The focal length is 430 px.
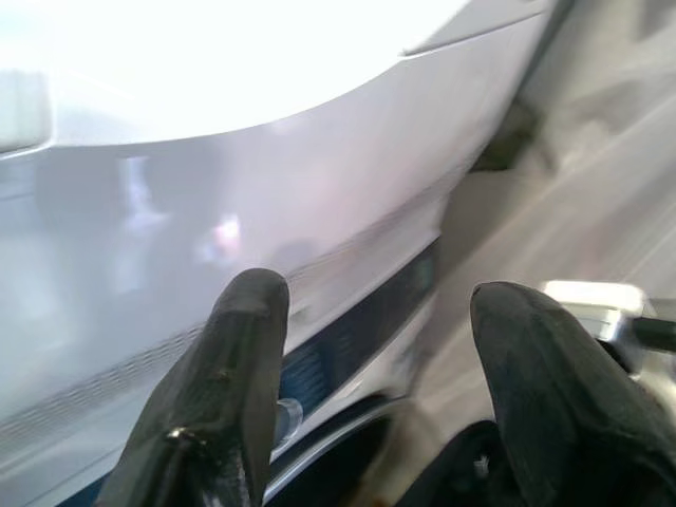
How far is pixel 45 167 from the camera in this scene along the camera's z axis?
0.105m

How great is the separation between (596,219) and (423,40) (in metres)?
0.314

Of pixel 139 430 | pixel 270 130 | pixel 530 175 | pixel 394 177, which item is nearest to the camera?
pixel 139 430

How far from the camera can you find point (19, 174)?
101mm

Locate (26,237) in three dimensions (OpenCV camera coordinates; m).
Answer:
(-0.082, -0.004, 0.111)

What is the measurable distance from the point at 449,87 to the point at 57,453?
274 mm

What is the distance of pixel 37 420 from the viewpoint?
0.169m

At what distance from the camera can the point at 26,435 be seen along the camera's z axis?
17.2cm

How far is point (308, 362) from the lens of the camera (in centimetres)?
35.6

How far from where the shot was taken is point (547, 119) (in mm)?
448

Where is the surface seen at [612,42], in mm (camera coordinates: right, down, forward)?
(253, -196, 396)

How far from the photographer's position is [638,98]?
0.384m

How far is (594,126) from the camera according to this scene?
0.410m

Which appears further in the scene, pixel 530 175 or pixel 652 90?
pixel 530 175

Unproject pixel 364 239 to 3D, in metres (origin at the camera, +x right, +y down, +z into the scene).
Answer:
(0.016, -0.009, 0.290)

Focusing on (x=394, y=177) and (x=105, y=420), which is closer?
(x=105, y=420)

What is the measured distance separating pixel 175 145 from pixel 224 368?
87mm

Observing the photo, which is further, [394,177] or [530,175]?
[530,175]

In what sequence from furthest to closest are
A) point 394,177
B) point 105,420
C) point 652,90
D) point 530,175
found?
point 530,175 > point 652,90 > point 394,177 > point 105,420

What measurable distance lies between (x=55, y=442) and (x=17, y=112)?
0.519 feet

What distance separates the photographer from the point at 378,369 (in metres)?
0.466

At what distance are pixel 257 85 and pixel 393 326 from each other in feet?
1.146

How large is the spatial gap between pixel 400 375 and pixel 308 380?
192 mm
